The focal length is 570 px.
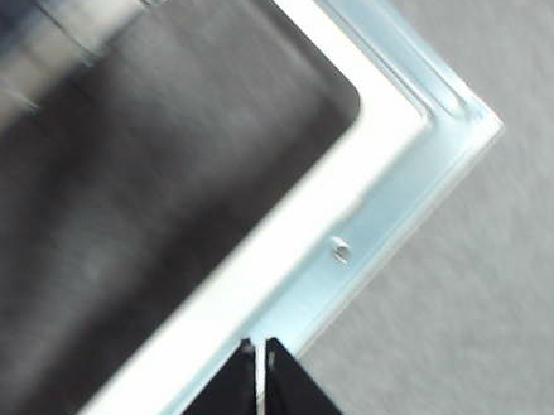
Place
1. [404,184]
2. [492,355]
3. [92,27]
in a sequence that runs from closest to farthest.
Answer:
1. [404,184]
2. [92,27]
3. [492,355]

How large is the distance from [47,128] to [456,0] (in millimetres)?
201

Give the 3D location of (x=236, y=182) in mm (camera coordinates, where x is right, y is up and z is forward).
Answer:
(-18, 11, 255)

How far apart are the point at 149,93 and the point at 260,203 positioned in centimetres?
6.8

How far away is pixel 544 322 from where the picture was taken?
27.8 cm

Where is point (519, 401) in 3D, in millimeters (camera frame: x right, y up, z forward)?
(113, -91, 272)

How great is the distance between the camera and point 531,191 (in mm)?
284

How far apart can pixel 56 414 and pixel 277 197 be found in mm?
129

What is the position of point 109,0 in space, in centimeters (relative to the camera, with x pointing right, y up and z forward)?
(-7.3, 9.0, 25.0)

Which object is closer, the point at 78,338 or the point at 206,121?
the point at 78,338

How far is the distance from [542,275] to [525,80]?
96 mm

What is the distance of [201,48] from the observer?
25.7 cm

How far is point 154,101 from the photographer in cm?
25.1

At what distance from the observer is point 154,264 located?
0.799ft

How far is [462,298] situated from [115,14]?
0.667 feet

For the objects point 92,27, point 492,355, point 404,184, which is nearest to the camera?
point 404,184

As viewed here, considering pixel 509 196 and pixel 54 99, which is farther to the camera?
pixel 509 196

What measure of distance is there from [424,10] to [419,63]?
65 mm

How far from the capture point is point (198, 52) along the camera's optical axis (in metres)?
0.26

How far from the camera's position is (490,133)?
9.10 inches

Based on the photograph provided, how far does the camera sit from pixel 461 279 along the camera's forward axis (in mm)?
272

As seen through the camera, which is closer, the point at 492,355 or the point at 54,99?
the point at 54,99

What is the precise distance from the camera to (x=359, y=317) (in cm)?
26.1
